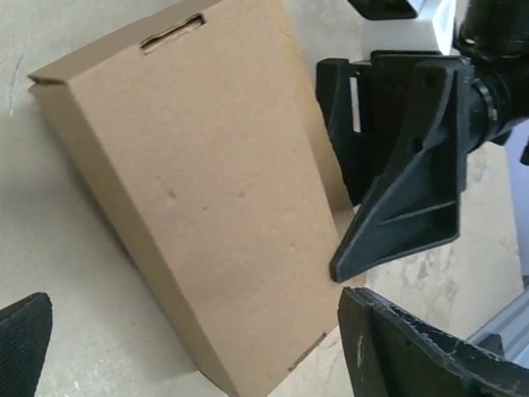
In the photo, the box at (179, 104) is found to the left of the gripper.
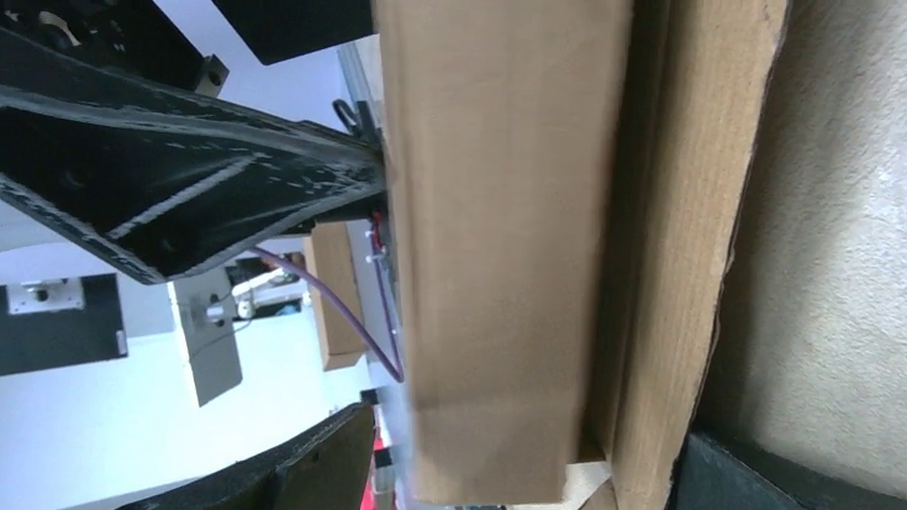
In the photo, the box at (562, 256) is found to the right of the gripper.
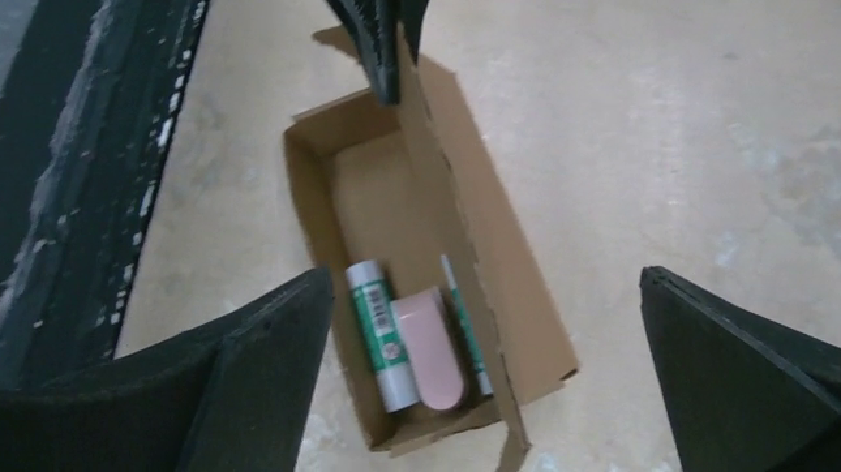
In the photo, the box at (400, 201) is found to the left of the gripper.
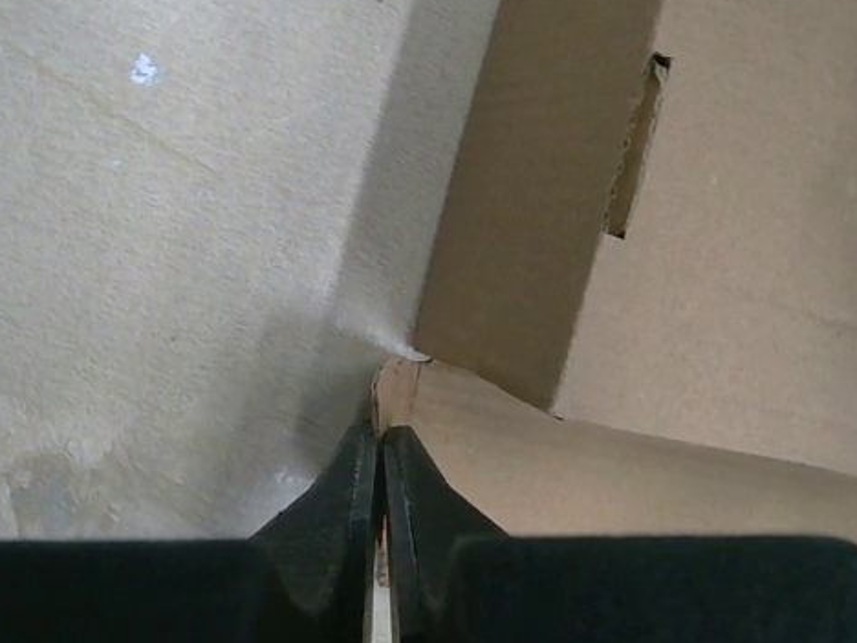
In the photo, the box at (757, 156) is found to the right of the gripper.
